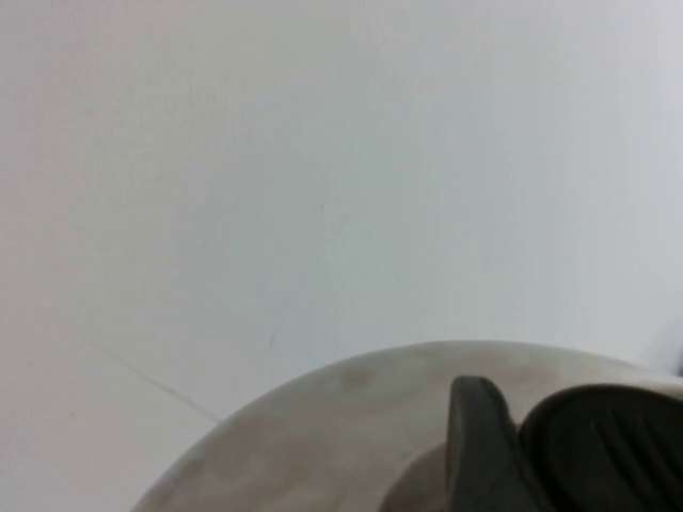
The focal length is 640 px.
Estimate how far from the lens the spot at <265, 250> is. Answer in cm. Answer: The camera is 39.4 cm from the spot at <265, 250>.
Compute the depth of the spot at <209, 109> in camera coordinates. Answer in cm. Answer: Roughly 35.6 cm.
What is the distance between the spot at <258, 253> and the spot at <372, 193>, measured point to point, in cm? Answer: It's about 9.2 cm.
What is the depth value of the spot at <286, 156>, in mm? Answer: Looks like 386 mm.
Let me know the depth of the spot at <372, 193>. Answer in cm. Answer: It's about 43.3 cm away.
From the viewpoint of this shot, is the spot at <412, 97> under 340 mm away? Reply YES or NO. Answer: NO
